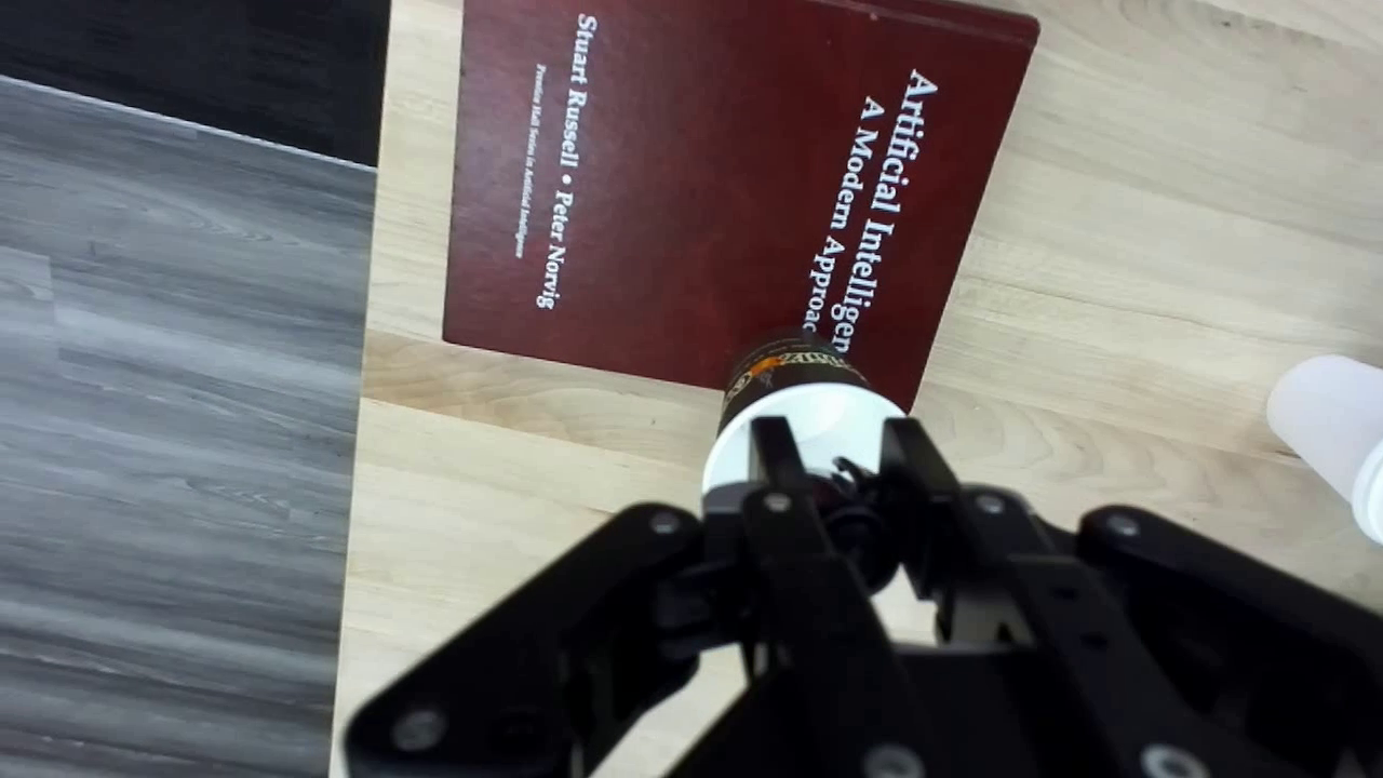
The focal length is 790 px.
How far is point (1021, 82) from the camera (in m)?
0.344
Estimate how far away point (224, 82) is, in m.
1.176
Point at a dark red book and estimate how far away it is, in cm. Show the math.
Location: (727, 152)
Edges: (456, 154), (976, 210)
Size in pixels = sqrt((976 - 456)^2 + (210 - 154)^2) = 523 px
Actual size ≈ 23.9 cm
Distance = focal length * actual size / size in pixels = 790 * 23.9 / 523 = 36.1 cm
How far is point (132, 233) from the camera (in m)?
1.271
